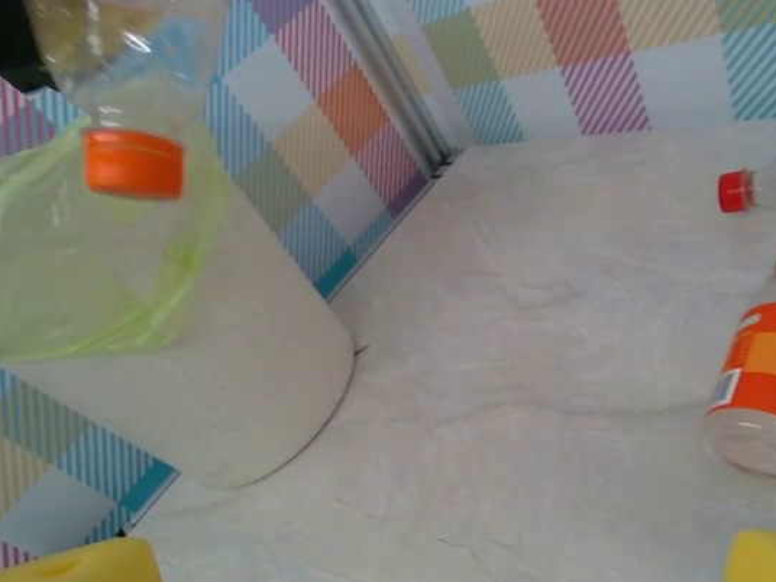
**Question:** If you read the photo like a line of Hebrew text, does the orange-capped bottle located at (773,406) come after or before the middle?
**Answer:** Before

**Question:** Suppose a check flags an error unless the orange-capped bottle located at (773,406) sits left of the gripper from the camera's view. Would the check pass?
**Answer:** No

